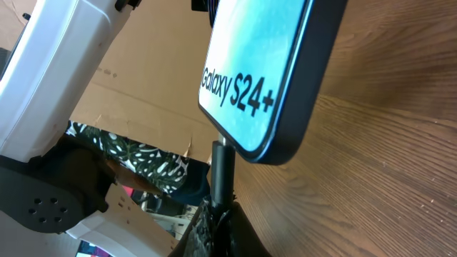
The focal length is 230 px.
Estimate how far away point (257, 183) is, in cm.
57.4
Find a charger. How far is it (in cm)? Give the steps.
Pixel: (222, 170)
Opposite edges: (220, 209), (223, 143)
Size in the image = √((223 - 220)² + (209 - 143)²) = 66 px
Real size ≈ 2.3 cm
Depth = focal length · real size / size in the image = 230 · 2.3 / 66 = 8.0 cm
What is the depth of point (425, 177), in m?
0.253
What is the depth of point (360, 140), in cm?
34.4
